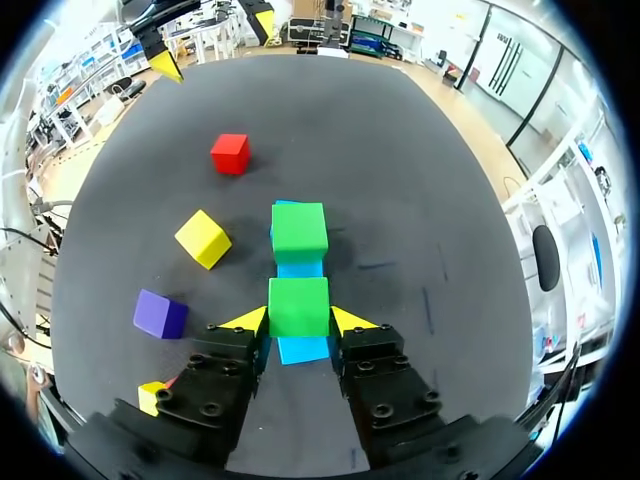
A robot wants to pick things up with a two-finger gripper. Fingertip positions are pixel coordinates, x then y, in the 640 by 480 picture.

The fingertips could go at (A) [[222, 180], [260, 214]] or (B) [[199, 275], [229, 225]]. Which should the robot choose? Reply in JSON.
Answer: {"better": "B", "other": "misses"}

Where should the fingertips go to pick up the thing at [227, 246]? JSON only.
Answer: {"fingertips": [[180, 267], [228, 216]]}

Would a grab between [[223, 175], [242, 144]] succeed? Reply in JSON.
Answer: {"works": true}

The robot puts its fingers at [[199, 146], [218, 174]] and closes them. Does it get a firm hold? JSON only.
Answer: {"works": false, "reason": "slips"}

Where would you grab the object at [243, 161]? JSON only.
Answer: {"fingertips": [[209, 156], [258, 162]]}

